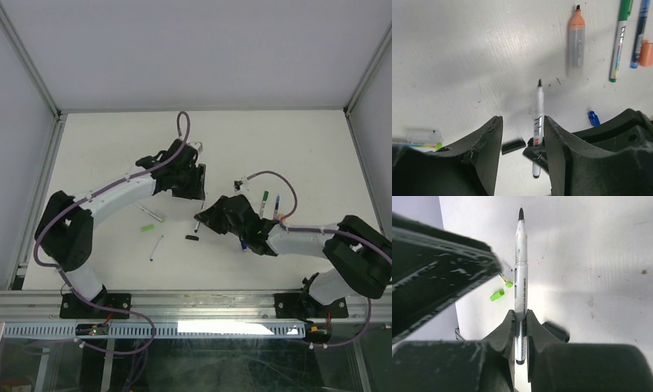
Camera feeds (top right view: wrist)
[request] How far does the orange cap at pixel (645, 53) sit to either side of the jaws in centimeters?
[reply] Right: 21 centimeters
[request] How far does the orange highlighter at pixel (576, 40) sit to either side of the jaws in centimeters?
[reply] Right: 8 centimeters
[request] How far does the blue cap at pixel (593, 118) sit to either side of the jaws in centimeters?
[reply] Right: 13 centimeters
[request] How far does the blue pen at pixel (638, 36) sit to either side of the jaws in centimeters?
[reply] Right: 20 centimeters
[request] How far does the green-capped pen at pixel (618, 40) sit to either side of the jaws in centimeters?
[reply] Right: 16 centimeters
